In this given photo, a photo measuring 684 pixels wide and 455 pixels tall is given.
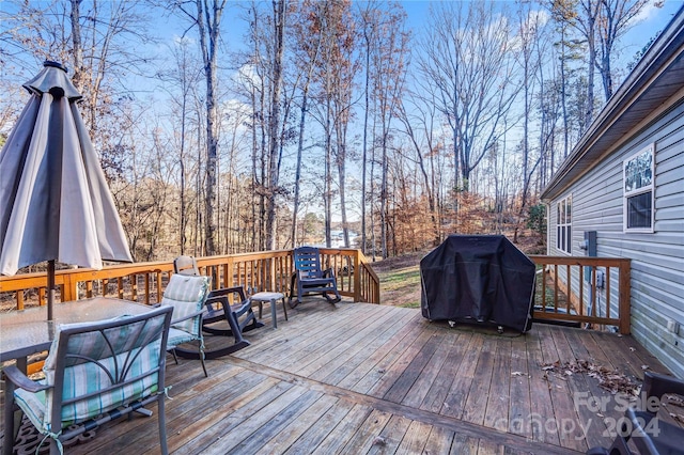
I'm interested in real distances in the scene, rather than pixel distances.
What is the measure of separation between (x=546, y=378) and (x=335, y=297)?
345cm

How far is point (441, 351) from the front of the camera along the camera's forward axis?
11.2 feet

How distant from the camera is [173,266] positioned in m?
3.87

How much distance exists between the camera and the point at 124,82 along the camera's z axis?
24.5 feet

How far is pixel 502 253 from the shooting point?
158 inches

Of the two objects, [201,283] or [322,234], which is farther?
[322,234]

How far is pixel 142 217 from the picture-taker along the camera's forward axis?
12.5 m

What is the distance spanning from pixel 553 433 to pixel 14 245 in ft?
11.8

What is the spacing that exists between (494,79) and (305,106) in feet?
34.6

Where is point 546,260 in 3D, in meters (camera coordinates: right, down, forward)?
(2.93, 0.47, 4.41)

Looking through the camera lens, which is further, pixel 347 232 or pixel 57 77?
pixel 347 232

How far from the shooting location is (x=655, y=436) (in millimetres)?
1436

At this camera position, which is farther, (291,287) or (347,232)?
(347,232)

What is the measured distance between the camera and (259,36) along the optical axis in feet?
31.4

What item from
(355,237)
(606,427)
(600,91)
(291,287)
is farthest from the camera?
(355,237)

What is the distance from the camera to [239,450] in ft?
6.31

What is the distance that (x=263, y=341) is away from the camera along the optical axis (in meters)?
3.79

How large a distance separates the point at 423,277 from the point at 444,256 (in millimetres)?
410

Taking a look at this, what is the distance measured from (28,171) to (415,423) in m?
3.05

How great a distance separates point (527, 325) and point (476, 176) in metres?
16.3

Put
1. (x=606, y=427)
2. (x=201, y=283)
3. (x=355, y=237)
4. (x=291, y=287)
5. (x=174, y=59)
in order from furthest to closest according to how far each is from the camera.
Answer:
(x=355, y=237) > (x=174, y=59) > (x=291, y=287) > (x=201, y=283) > (x=606, y=427)

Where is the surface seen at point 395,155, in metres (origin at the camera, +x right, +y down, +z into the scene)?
(3.12, -4.17, 17.80)

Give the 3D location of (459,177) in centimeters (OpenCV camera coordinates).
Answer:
(600, -255, 1581)
